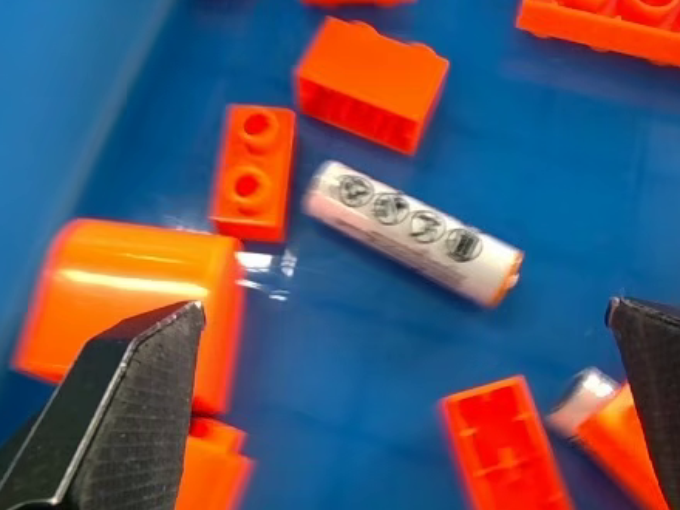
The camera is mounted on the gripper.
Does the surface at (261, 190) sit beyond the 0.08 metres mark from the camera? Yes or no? Yes.
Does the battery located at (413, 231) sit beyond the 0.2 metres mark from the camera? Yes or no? No.
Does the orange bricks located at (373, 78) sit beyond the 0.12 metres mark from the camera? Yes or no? Yes.
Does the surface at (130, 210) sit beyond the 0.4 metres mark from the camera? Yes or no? No.
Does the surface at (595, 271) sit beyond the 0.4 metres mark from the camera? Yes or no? No.
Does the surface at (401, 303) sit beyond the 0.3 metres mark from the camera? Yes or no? No.
